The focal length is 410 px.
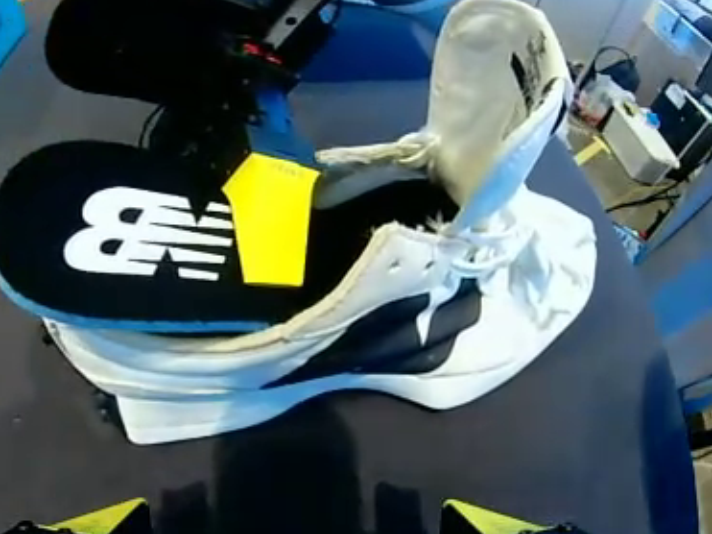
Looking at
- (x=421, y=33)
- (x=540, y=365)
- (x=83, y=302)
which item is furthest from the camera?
(x=421, y=33)

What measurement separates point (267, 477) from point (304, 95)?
0.975 ft

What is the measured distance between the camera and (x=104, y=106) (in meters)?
0.30

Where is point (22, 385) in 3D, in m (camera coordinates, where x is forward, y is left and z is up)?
(0.167, 0.190, -0.058)

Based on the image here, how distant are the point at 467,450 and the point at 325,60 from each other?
1.180 feet

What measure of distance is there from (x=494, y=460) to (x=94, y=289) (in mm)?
203

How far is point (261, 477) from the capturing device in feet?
0.56

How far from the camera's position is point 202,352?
12.1 cm

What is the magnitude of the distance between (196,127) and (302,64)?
0.169ft

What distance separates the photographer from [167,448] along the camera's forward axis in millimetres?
168

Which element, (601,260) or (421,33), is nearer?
(601,260)

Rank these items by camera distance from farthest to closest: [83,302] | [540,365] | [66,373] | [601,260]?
1. [601,260]
2. [540,365]
3. [66,373]
4. [83,302]

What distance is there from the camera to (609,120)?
1861mm

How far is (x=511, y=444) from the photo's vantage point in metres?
0.20

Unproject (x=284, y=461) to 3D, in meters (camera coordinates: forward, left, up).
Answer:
(0.176, 0.033, -0.093)

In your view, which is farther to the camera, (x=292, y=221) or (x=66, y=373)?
(x=66, y=373)

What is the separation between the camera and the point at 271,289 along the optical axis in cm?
12.1

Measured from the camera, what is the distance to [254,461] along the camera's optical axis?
0.17m

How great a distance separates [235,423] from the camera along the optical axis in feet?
0.56

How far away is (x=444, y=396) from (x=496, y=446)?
0.04 meters

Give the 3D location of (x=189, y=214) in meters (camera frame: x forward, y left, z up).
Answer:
(0.113, 0.048, 0.017)

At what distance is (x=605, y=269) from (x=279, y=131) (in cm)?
27.7

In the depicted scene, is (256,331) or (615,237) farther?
(615,237)
